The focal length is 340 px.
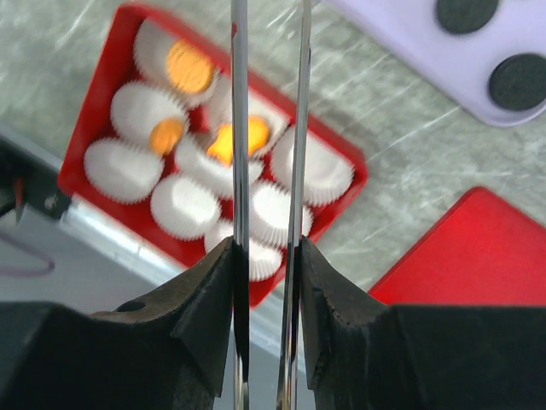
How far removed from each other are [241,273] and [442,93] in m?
0.27

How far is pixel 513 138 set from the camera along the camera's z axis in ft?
1.00

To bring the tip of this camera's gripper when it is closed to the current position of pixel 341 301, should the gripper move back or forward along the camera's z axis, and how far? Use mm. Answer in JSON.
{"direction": "back", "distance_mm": 71}

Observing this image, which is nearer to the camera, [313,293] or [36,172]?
[313,293]

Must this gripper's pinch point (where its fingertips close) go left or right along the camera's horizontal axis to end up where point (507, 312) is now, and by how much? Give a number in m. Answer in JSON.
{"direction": "right", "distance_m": 0.028}

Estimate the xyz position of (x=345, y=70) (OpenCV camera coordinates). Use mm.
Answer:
(61, -122, 308)

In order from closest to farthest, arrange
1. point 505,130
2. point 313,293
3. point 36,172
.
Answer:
point 313,293, point 505,130, point 36,172

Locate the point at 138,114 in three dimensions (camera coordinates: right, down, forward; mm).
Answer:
(-149, -93, 353)

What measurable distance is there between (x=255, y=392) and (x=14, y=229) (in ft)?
1.39

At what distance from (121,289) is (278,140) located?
323mm

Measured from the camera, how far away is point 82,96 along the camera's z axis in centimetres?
36.5

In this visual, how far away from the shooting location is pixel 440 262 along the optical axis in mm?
369

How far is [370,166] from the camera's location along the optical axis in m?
0.34

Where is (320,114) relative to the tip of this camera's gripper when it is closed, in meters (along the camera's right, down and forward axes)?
(0.045, -0.105, 0.179)

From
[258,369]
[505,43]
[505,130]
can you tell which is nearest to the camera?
[505,43]

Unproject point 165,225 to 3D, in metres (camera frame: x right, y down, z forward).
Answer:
(-0.131, 0.026, 0.384)

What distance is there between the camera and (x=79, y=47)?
343 millimetres

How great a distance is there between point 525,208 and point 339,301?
343 millimetres

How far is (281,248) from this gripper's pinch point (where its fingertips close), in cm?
23.3

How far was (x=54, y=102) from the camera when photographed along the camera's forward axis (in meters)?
0.37

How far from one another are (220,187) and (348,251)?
0.16m

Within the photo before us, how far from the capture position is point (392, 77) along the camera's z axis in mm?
303

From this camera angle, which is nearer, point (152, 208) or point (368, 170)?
point (368, 170)

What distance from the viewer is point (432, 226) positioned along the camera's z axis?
14.04 inches

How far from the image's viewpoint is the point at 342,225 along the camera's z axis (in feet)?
1.23

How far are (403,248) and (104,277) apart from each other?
1.308 feet

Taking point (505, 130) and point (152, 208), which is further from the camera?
point (152, 208)
